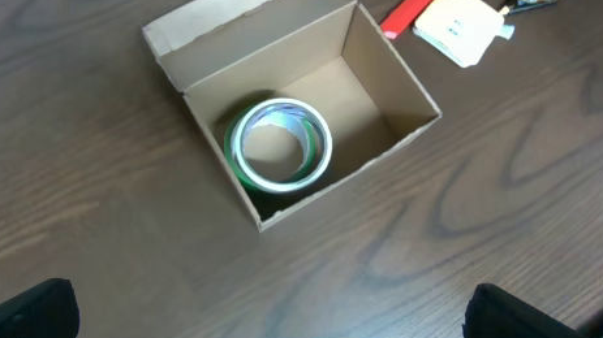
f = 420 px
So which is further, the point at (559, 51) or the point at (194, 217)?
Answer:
the point at (559, 51)
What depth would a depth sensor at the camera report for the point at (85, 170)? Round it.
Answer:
18 inches
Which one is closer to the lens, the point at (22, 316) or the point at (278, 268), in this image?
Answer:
the point at (22, 316)
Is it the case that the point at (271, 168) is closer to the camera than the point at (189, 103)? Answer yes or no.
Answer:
no
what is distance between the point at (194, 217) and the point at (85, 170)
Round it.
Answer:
5 inches
